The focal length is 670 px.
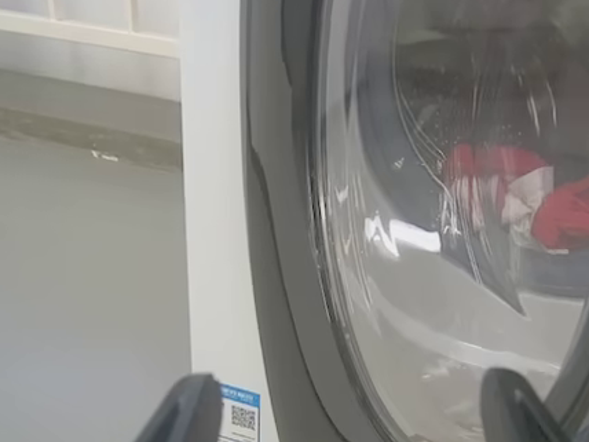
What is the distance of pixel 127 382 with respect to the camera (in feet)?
2.861

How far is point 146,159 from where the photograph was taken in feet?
5.167

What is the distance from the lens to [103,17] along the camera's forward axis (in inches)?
60.90

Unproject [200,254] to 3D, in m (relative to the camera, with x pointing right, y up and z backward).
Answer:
(-0.081, -0.031, -0.603)

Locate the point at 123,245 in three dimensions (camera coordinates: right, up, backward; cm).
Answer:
(-30.3, -4.9, -123.5)

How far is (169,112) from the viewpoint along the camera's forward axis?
160.8cm

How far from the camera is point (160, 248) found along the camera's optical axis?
1230 millimetres

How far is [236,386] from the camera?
2.095 feet

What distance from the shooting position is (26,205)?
1.358 m

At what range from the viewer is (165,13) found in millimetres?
1499

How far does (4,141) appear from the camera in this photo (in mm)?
1680
